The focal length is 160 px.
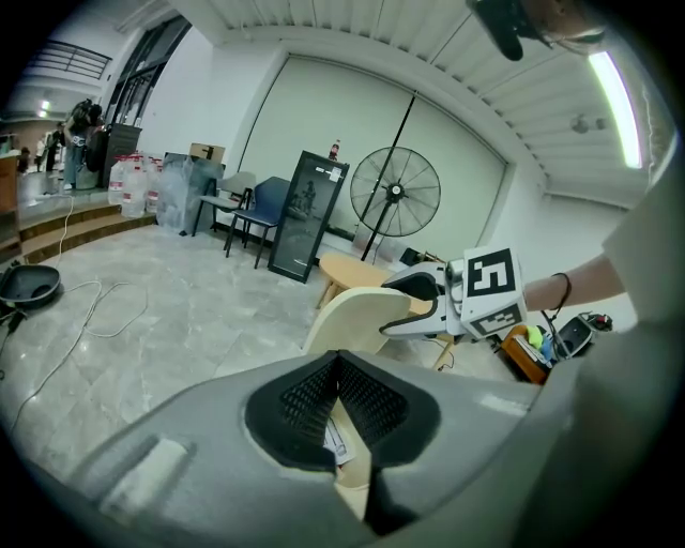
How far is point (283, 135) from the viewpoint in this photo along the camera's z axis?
5.141 ft

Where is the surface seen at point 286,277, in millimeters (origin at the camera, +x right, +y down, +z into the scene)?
(-469, 57, 1426)

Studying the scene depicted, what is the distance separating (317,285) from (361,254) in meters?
0.641

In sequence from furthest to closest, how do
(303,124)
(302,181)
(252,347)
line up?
1. (303,124)
2. (302,181)
3. (252,347)

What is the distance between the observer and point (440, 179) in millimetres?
1705

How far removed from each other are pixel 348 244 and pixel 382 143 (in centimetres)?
131.7

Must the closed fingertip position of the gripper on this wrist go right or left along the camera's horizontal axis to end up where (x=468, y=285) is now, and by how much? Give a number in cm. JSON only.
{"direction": "right", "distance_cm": 13.9}

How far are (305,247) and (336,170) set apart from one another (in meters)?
0.667

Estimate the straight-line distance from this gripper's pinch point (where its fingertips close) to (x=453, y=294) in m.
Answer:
0.150

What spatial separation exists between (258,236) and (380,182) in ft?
4.914

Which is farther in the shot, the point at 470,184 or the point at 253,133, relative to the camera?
the point at 470,184

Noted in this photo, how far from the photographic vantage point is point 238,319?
0.803 m

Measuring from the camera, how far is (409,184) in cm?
123.5

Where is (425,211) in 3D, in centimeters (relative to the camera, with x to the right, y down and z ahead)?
(74.3, -51.2, 123.1)

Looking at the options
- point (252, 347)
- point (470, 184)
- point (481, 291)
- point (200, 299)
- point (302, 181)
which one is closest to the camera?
point (481, 291)

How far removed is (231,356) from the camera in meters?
0.599

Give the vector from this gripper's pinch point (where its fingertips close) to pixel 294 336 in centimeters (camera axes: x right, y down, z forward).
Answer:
(-25.4, 32.0, 76.1)

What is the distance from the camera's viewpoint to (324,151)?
5.416ft

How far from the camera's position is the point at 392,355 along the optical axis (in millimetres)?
1032

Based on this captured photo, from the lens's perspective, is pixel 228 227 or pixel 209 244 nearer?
pixel 209 244

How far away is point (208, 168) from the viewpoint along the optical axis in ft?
4.000

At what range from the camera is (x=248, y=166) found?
169.8 cm

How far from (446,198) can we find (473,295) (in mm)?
2308

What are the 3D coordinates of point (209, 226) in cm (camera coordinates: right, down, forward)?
(-156.6, -55.0, 162.7)

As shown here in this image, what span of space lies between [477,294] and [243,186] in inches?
81.68

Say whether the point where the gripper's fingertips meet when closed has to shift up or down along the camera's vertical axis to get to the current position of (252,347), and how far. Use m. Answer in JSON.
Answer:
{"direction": "down", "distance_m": 0.318}
